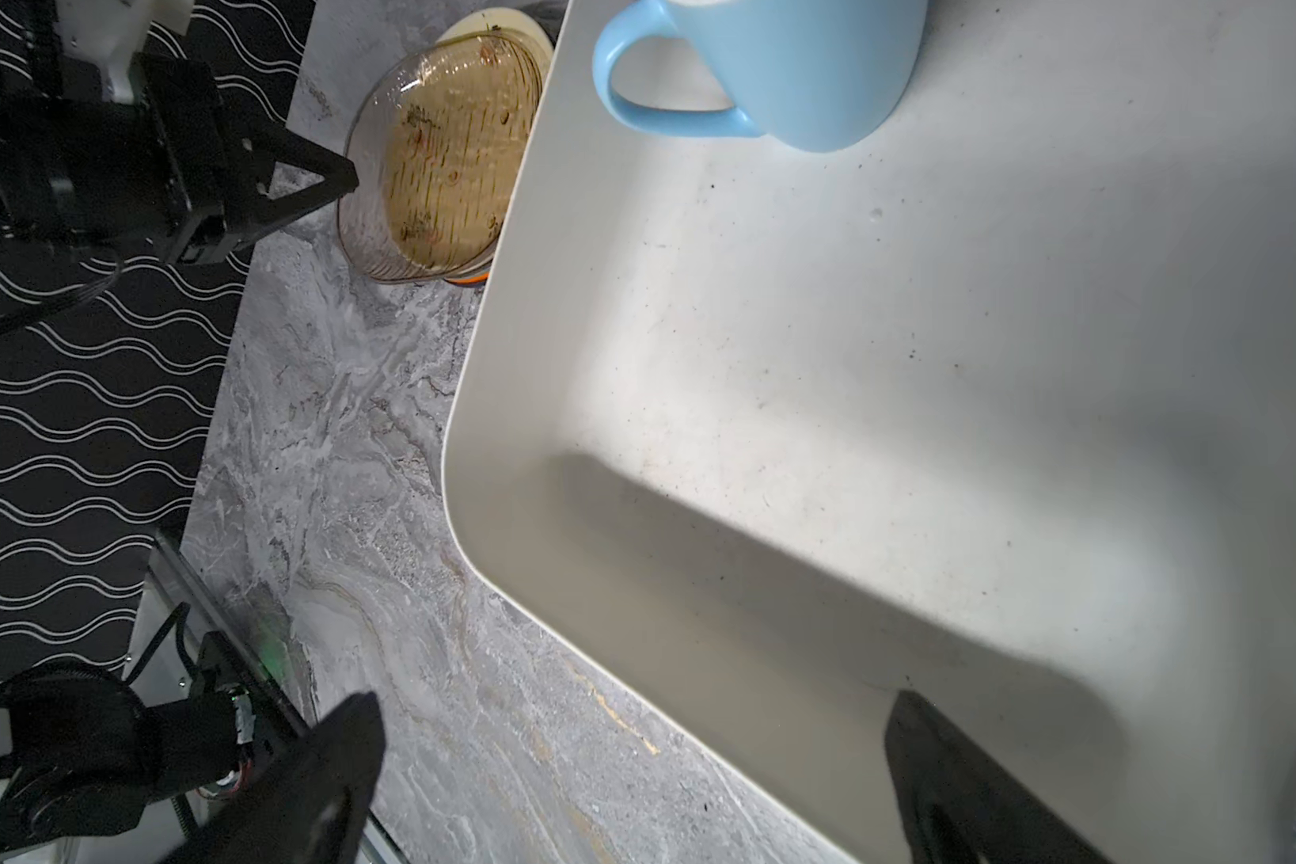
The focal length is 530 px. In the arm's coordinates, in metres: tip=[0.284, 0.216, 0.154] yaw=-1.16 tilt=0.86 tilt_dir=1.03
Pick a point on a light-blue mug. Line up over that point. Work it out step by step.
Light-blue mug: pixel (804, 32)
Spot straight below the gripper: (824, 617)
Error right in the picture ≈ 0.027 m (measured in the arm's xy plane; from this camera angle, the point appears left of the landing spot)
Error up in the picture ≈ 0.169 m
Picture right, in the arm's axes = (cos(yaw), sin(yaw)) = (cos(-1.16), sin(-1.16)) = (0.399, -0.917)
Picture up, in the arm's axes = (-sin(yaw), cos(yaw)) = (0.917, 0.399)
Move = error right × picture right + error up × picture up = 0.027 × (0.399, -0.917) + 0.169 × (0.917, 0.399) = (0.166, 0.043) m
Target = tip + move = (0.284, 0.216) + (0.166, 0.043) = (0.450, 0.259) m
Distance to move = √(0.166² + 0.043²) = 0.171 m
Lined up before moving (within 0.02 m)? 0.171 ≥ 0.02, so no
